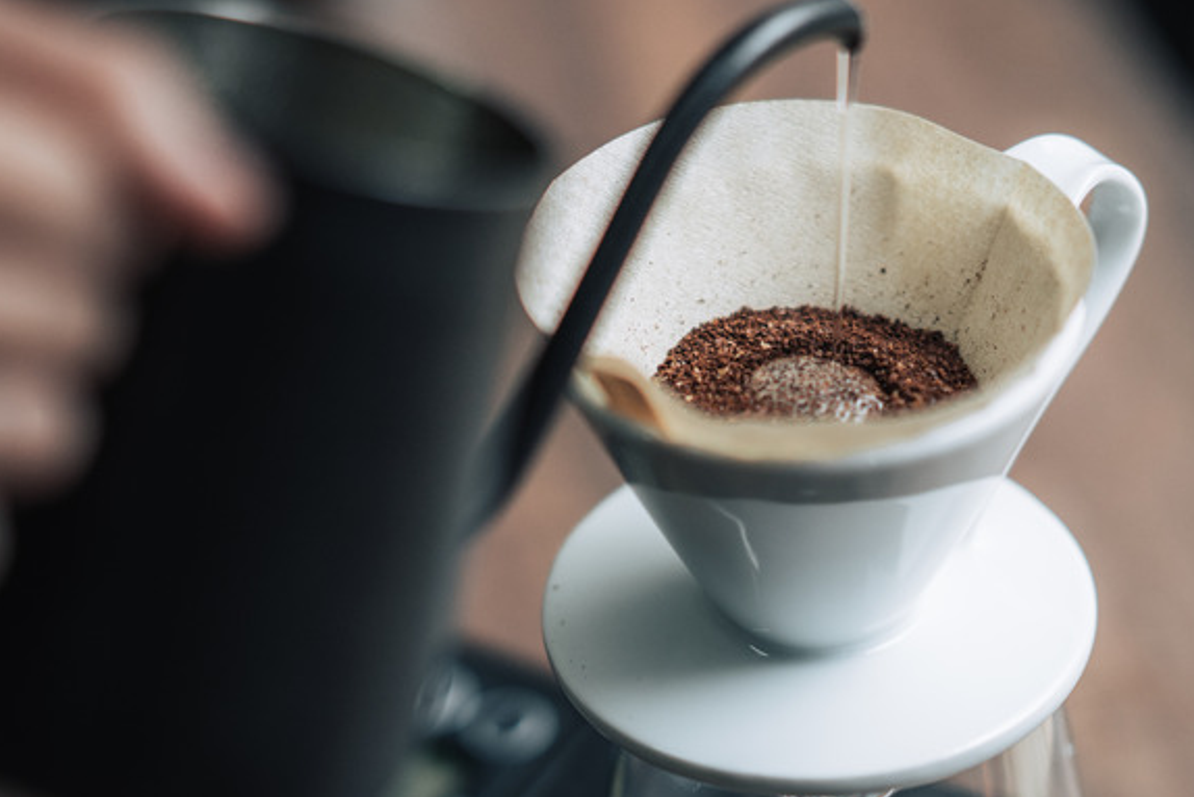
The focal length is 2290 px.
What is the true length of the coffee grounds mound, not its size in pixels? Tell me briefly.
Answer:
Along its longest axis, the coffee grounds mound measures 6.2 cm.
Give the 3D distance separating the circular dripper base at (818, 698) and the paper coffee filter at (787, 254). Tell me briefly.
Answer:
Straight-line distance, the circular dripper base at (818, 698) to the paper coffee filter at (787, 254): 9.1 cm.
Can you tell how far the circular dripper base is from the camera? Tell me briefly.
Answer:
The circular dripper base lies at roughly 46.5 cm from the camera.
